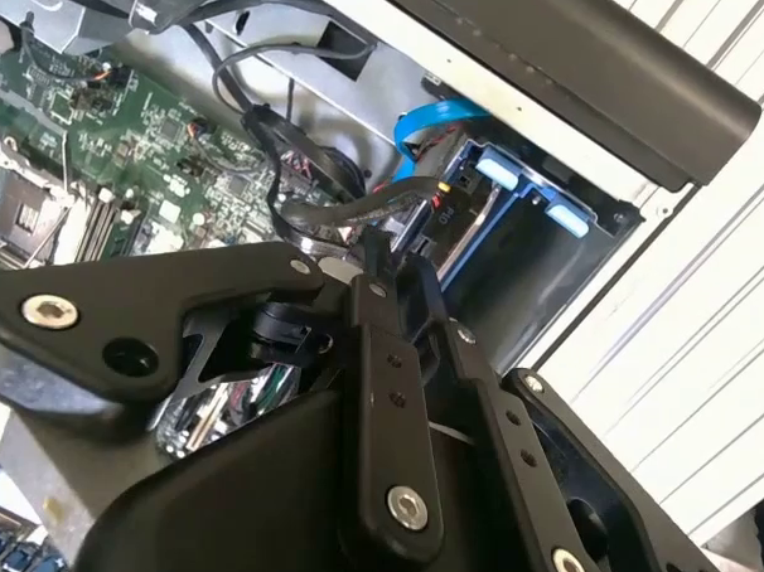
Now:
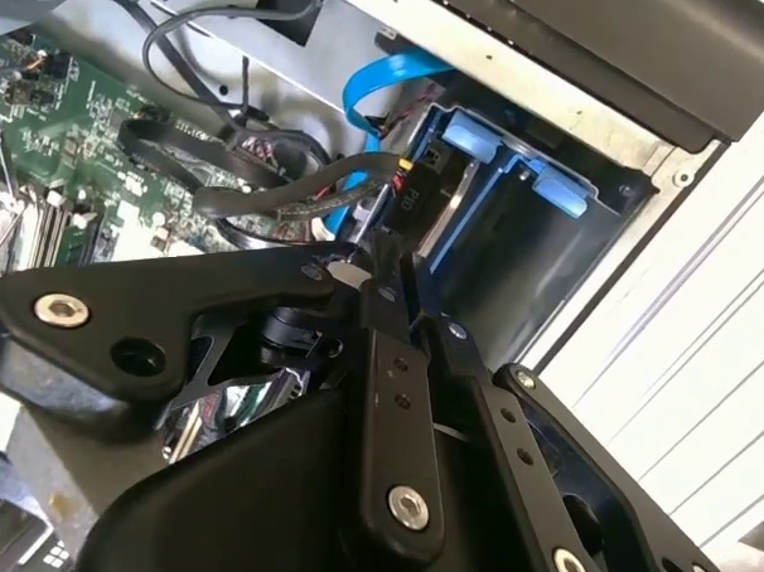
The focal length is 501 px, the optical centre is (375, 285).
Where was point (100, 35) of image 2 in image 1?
[157, 53]
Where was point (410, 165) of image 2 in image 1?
[447, 188]
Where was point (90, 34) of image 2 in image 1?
[148, 51]
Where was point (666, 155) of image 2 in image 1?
[651, 192]
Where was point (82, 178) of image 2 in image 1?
[130, 178]
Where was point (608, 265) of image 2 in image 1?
[603, 277]
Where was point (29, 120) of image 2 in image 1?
[87, 123]
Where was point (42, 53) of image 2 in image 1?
[107, 66]
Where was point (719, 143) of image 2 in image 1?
[692, 185]
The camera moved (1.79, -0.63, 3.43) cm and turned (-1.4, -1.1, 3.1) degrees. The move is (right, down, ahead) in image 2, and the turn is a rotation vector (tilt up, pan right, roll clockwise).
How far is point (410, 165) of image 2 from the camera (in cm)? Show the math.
Same point in image 1: (447, 188)
Lens distortion: small
With the camera's turn undone = (447, 188) rotated by (1.4, 1.1, -3.1) degrees = (452, 171)
Disparity in x = 452 - 410 = 42 px
Pixels from centre = 452 - 375 = 77 px
Depth = (focal length * move right - pixels from centre * move ahead) / disparity = (501 * 1.79 - 77 * 3.43) / 42 = (896.79 - 264.11) / 42 = 632.68 / 42 = 15.1 cm
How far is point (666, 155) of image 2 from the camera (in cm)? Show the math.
Same point in image 1: (651, 192)
Lens distortion: small
With the camera's turn undone = (651, 192) rotated by (1.4, 1.1, -3.1) degrees = (659, 163)
Disparity in y = 163 - 155 = 8 px, too small to triangulate
Depth by eye: about 13.1 cm
